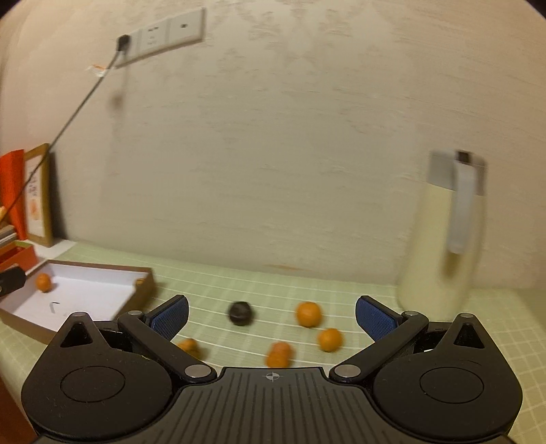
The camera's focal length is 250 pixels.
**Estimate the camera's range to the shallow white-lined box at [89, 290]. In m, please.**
Approximately 0.428 meters

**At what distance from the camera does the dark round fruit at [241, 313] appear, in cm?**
Approximately 37.2 centimeters

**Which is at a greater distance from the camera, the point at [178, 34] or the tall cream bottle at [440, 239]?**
The point at [178, 34]

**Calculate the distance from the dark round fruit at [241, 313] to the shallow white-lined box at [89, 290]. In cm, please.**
Approximately 34.4 centimeters

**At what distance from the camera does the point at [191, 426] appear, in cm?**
Approximately 3.8 centimeters

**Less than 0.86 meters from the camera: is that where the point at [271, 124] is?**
Yep

